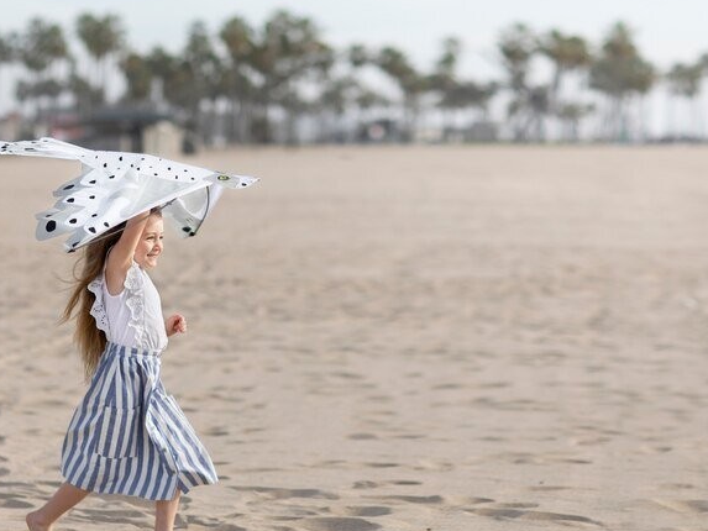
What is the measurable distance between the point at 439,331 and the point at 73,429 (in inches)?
264

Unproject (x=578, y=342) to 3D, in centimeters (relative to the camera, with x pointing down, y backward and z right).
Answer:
(57, -1032, 167)

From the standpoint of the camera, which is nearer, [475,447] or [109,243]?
[109,243]

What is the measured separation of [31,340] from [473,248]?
28.7 ft

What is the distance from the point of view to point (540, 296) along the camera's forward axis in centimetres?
1311

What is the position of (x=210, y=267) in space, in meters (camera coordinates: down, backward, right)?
(0.02, -15.73, -1.63)

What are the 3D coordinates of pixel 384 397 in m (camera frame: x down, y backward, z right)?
(0.77, -8.06, 0.18)

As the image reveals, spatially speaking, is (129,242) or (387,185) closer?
(129,242)

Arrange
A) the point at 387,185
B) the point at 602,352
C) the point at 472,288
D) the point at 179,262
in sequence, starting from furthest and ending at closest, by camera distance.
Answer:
the point at 387,185, the point at 179,262, the point at 472,288, the point at 602,352

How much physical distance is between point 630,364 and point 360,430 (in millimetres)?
2881

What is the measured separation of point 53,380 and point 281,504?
3393 mm

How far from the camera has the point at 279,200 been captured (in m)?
28.8

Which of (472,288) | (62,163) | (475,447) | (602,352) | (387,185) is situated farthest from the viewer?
(62,163)

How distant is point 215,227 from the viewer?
2155cm

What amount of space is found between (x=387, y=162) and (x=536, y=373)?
46.6 meters

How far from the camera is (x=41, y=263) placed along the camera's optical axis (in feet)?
52.3

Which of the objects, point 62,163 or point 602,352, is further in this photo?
point 62,163

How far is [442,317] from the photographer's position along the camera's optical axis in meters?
11.6

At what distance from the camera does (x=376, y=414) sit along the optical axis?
754cm

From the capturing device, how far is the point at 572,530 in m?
5.03

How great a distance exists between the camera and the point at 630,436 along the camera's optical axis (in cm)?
691

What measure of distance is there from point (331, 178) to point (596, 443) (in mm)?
32765

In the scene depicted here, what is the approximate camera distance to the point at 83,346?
444 centimetres
